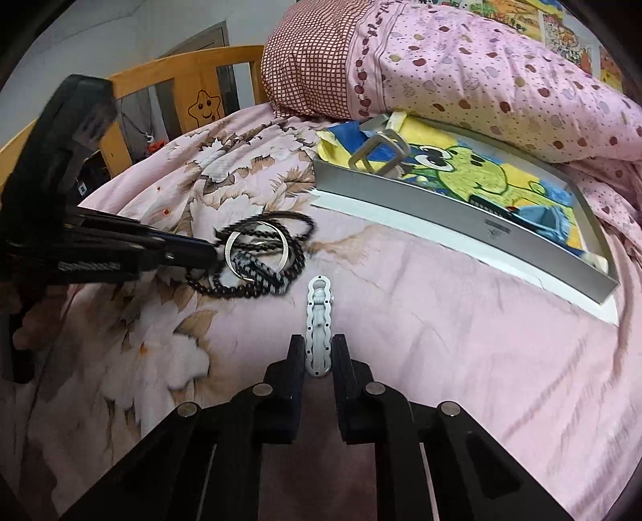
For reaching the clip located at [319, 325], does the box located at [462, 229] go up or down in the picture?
down
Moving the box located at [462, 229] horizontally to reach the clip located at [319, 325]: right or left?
left
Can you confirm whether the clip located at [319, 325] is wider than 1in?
nope
